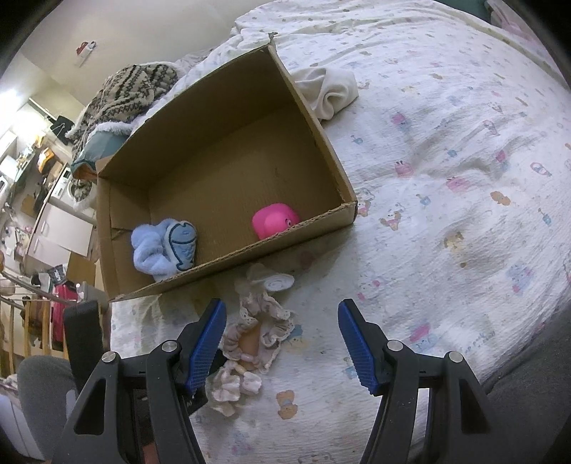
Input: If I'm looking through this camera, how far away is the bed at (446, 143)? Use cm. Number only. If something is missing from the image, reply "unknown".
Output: 17.7
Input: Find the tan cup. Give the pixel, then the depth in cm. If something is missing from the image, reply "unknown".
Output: unknown
